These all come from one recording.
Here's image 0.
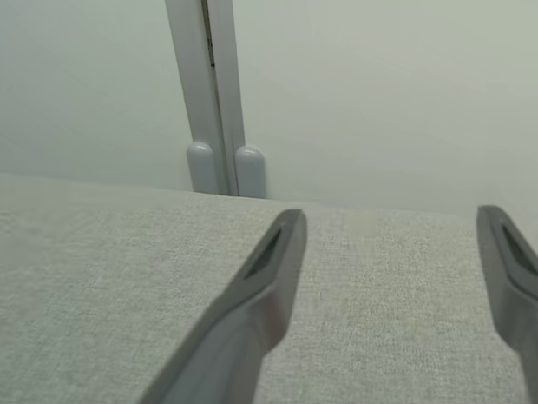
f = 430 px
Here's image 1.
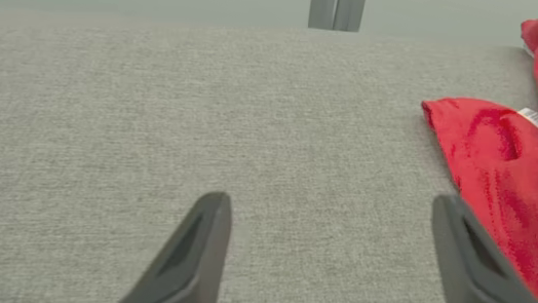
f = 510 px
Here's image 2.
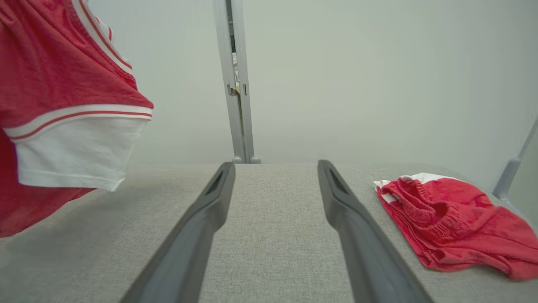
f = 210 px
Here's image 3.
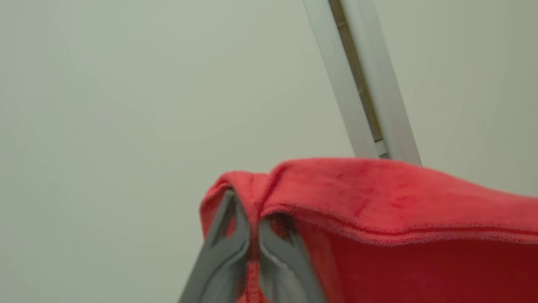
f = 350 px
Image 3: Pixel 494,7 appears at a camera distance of 49.2 centimetres.
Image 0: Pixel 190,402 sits 6.6 centimetres from the camera.
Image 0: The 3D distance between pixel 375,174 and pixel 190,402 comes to 57.8 centimetres.
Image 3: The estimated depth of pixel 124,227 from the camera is 47.6 centimetres.
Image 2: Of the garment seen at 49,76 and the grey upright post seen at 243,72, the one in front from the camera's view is the garment.
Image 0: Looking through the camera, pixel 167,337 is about 24.4 centimetres away.
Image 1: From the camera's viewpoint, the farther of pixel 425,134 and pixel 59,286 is pixel 425,134.
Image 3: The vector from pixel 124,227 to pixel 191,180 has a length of 11.9 centimetres.
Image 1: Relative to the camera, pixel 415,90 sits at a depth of 31.3 centimetres.
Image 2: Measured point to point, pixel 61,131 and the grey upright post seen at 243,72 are 50.7 centimetres apart.
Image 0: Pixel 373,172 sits 61.4 centimetres from the camera.
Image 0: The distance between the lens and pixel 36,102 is 66.9 centimetres.
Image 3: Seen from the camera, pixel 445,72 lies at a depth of 49.2 centimetres.
